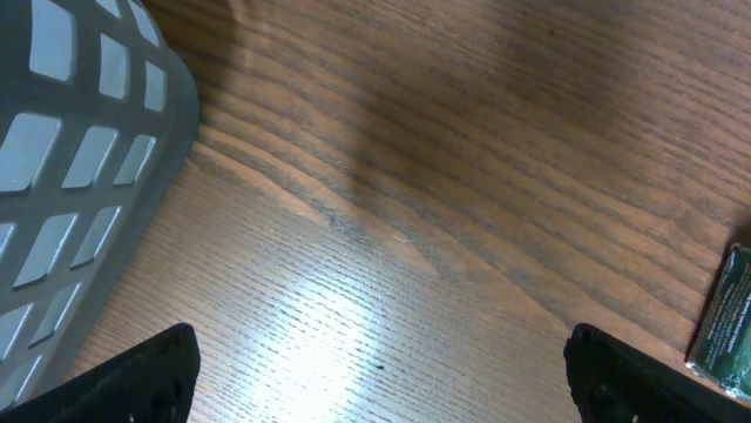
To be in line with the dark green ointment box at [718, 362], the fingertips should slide 0.155 meters right.
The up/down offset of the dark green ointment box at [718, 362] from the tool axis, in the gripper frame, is 0.064 meters down.
